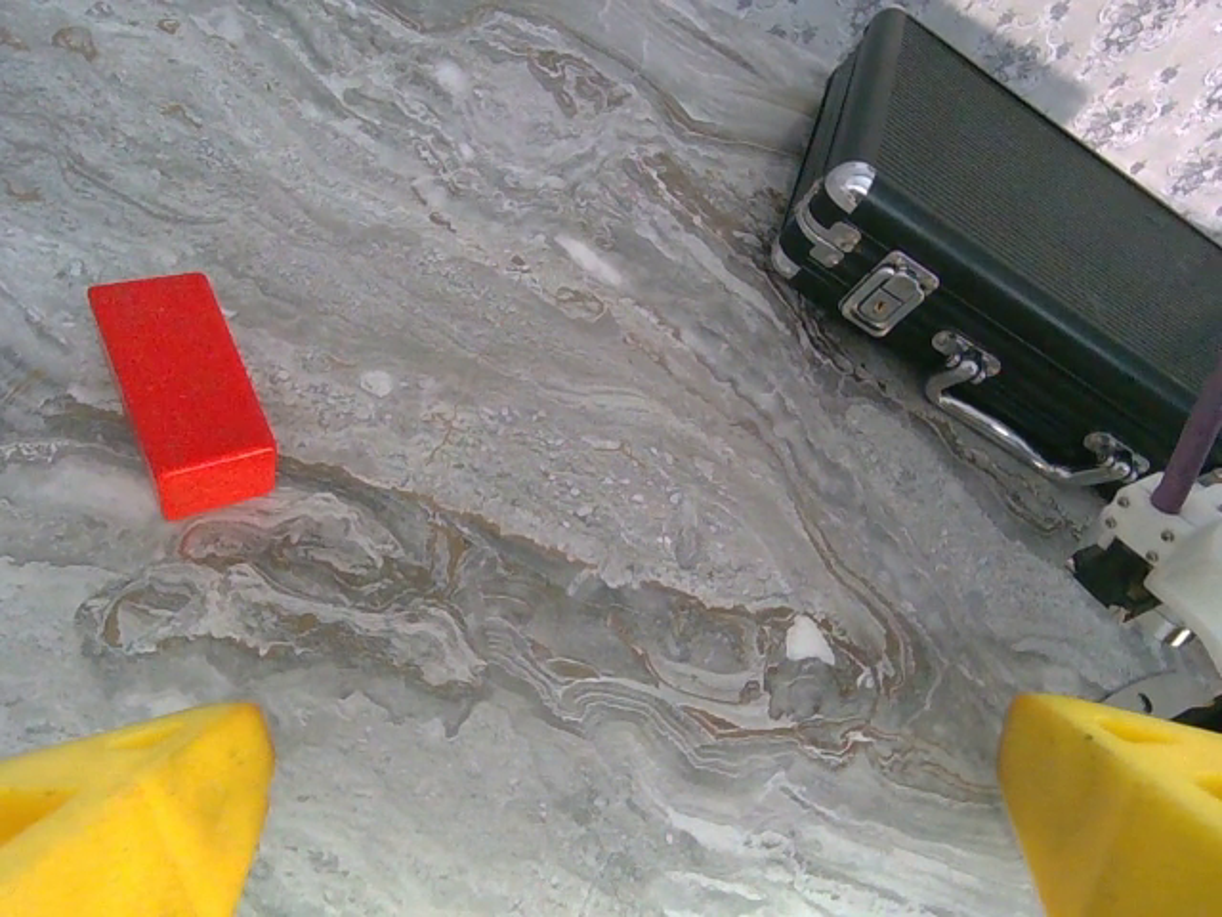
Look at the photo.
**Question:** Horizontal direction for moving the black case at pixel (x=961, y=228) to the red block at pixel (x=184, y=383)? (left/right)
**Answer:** left

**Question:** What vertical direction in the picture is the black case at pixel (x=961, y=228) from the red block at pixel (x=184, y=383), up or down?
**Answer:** up

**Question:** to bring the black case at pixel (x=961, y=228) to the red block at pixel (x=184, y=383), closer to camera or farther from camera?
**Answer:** closer

